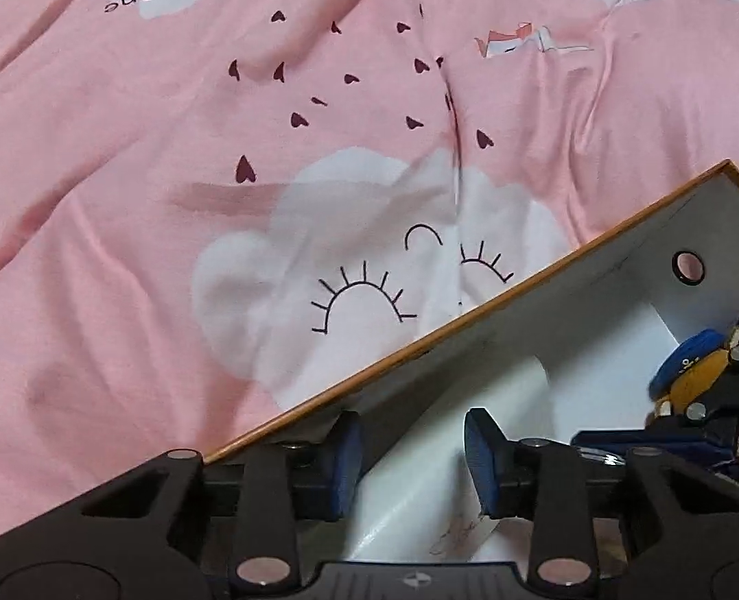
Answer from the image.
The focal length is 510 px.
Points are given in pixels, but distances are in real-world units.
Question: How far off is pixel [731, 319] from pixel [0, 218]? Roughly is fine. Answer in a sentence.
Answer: I get 16 inches.

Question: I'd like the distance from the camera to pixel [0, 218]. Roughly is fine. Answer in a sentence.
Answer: That's 9 inches.

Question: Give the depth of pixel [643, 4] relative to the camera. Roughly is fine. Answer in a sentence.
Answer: Pixel [643, 4] sits about 18 inches away.

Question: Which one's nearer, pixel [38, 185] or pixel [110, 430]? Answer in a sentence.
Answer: Pixel [110, 430] is the nearer one.

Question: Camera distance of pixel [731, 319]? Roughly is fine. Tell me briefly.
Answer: Roughly 10 inches from the viewpoint.

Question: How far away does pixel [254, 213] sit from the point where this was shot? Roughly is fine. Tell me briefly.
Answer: 10 inches.

